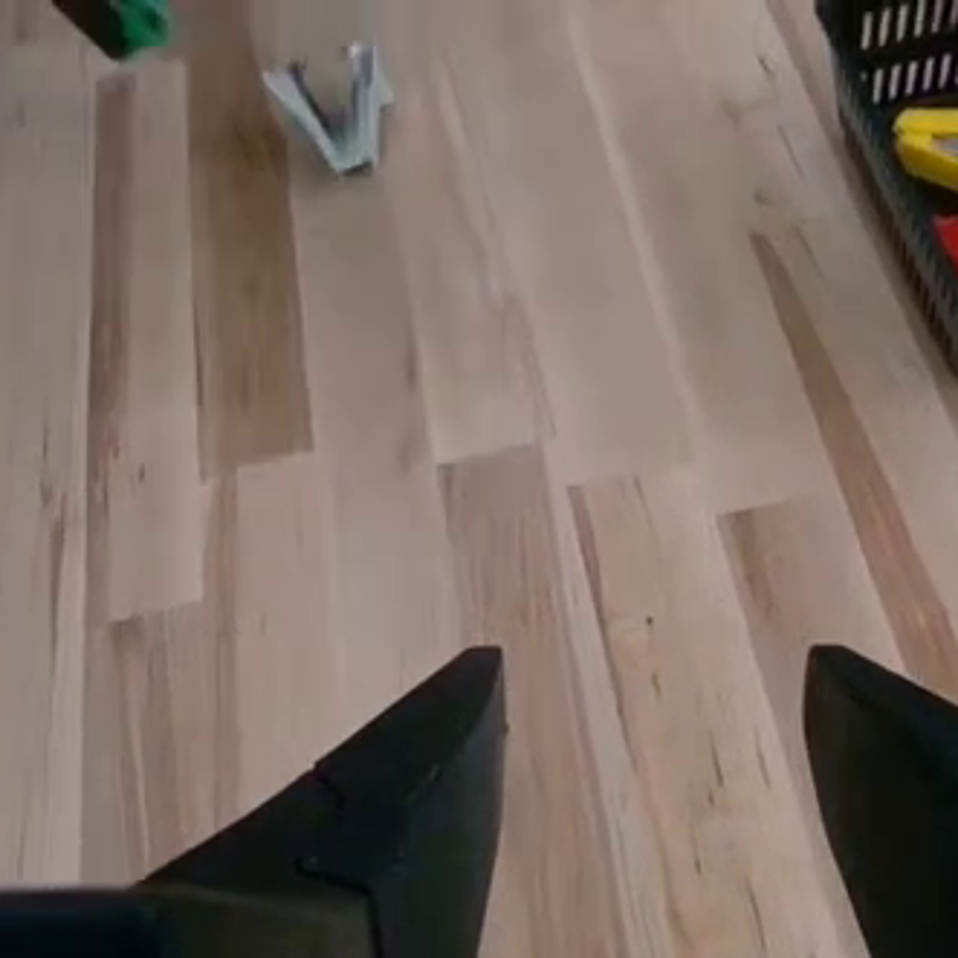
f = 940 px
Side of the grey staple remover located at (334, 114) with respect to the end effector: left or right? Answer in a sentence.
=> The grey staple remover located at (334, 114) lies to the gripper's left.
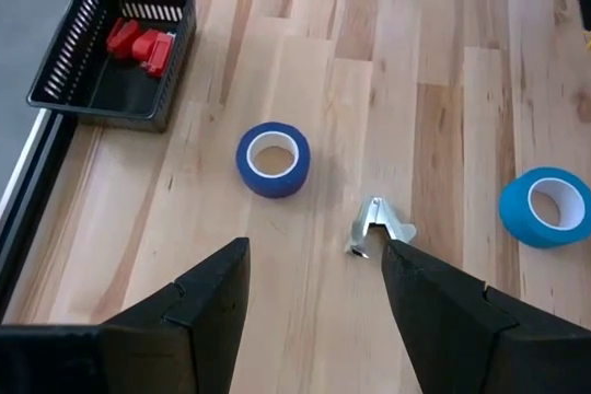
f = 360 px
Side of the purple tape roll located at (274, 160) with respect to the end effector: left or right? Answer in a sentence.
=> The purple tape roll located at (274, 160) lies to the gripper's left.
